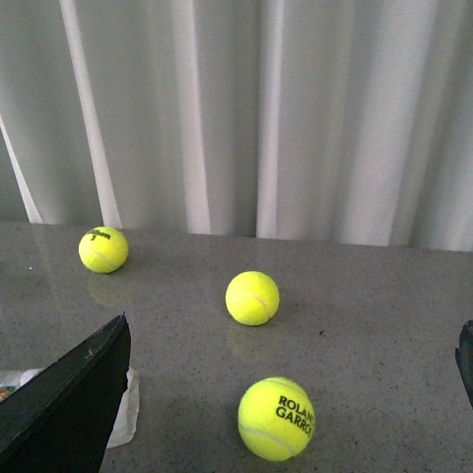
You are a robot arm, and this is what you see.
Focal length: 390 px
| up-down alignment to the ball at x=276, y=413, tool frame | 8.4 inches down |
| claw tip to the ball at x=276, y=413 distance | 9.9 inches |
